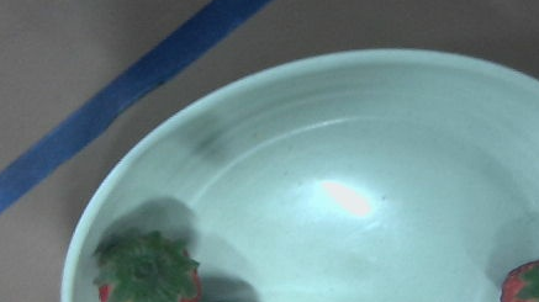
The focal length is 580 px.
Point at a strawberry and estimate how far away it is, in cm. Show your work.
Position in the image: (147, 282)
Endpoints: (98, 285), (199, 280)
Size in pixels = √((199 - 98)² + (285 - 280)²) = 101 px
Real size ≈ 3.1 cm
Distance = focal length × real size / size in pixels = 580 × 3.1 / 101 = 17.8 cm
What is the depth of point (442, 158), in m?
0.192
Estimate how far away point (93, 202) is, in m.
0.159
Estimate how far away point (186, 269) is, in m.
0.188
